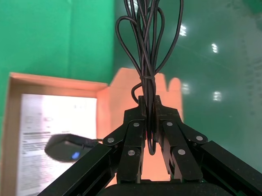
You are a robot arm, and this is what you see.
Question: How far from the camera would you say point <148, 19> is? Tell me briefly.
Answer: Around 0.129 metres.

Question: Looking at this photo, what's the depth of point <10, 143>? Answer in a sentence.
Answer: It's about 0.324 metres away.

Question: So which is further, point <30, 122> or point <125, 187>? Answer in a sentence.
Answer: That would be point <30, 122>.

Question: Could you figure out which of point <164, 115> and point <32, 79> is farther away? Answer in a sentence.
Answer: Point <32, 79> is the farther one.

